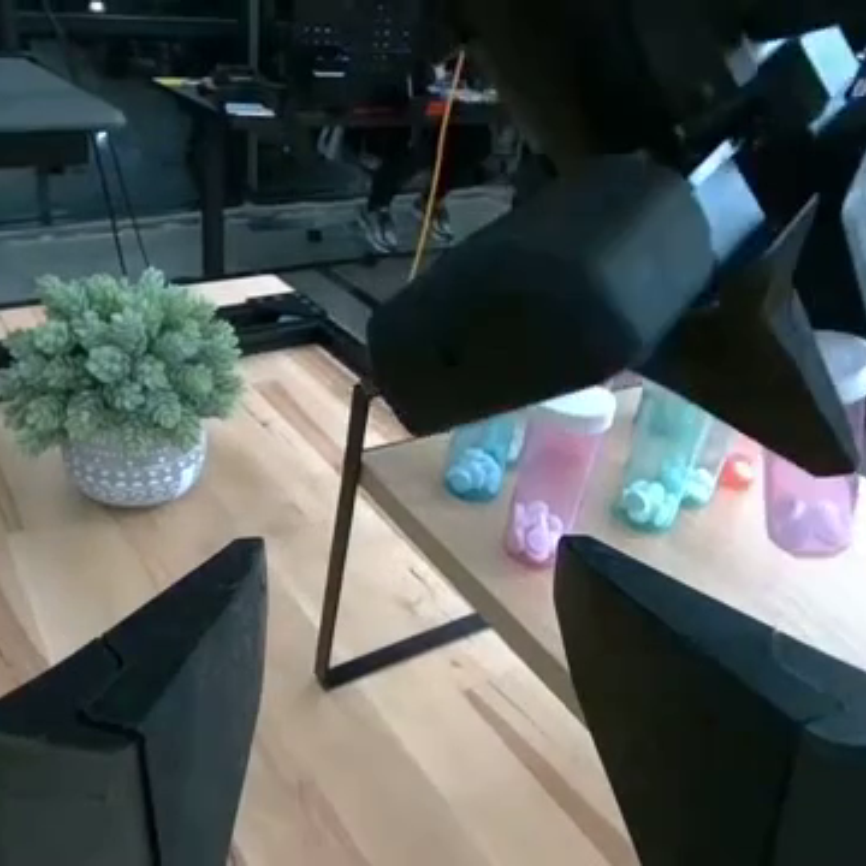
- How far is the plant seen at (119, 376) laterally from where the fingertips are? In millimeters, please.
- 142 millimeters to the left, roughly.
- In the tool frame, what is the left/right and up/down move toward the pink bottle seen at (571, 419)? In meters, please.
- Go 0.055 meters to the right and 0.022 meters down.
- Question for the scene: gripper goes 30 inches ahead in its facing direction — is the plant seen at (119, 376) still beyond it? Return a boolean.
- False
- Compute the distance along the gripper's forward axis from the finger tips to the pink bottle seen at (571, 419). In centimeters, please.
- Close to 12.5 centimeters.
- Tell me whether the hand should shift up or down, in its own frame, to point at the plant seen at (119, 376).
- In gripper coordinates, pointing straight at the plant seen at (119, 376) requires the gripper to move down.
